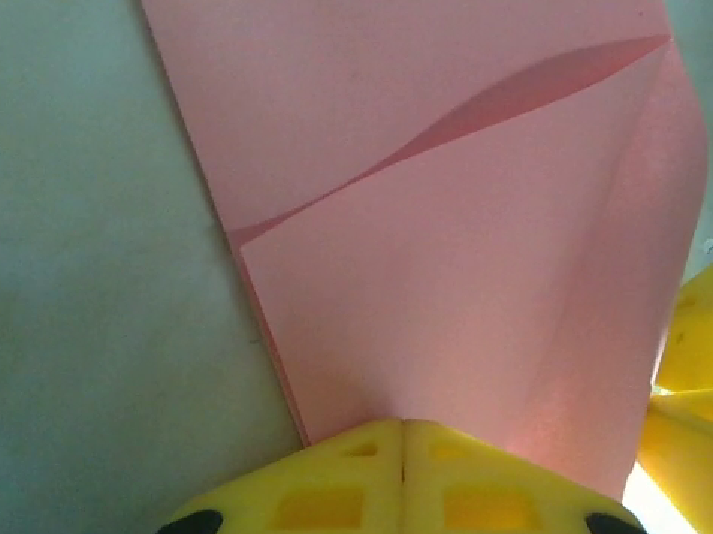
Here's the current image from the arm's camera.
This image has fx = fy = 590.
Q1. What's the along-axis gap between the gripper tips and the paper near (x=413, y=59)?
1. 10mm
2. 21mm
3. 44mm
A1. 2. 21mm

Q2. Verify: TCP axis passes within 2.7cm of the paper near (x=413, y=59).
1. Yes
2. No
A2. 2. No

